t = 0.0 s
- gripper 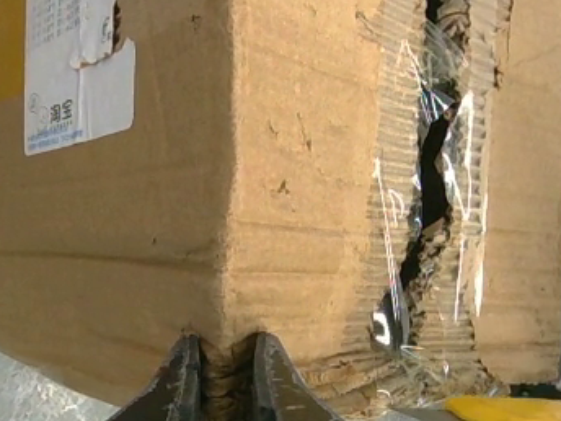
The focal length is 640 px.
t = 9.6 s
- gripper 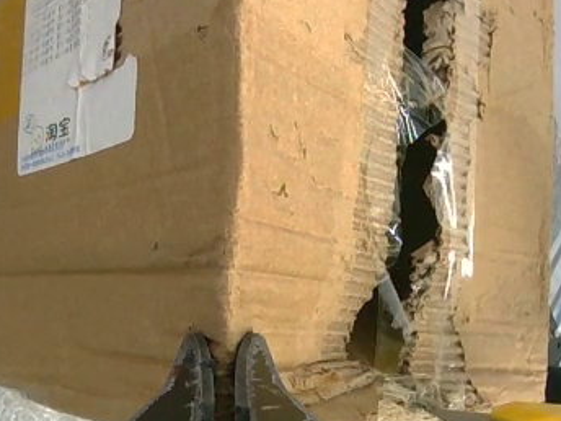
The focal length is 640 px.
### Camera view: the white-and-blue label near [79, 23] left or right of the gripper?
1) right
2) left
2)

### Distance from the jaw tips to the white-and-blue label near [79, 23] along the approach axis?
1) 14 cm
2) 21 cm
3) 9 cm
3)

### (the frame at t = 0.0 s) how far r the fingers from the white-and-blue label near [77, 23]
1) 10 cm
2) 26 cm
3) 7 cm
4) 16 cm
1)

